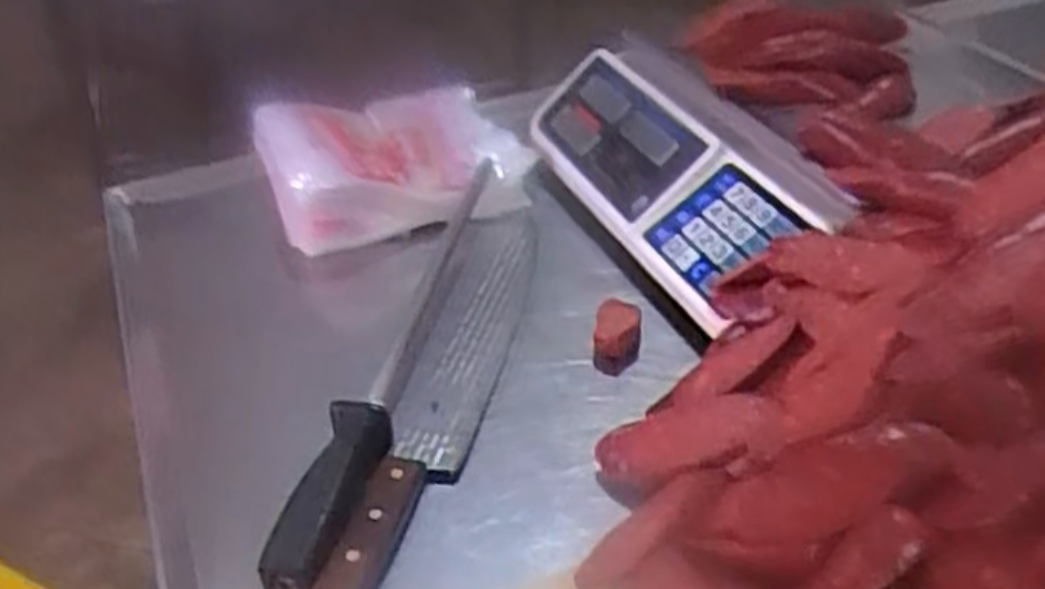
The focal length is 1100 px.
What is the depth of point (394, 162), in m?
0.827
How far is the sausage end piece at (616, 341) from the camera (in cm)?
71.0
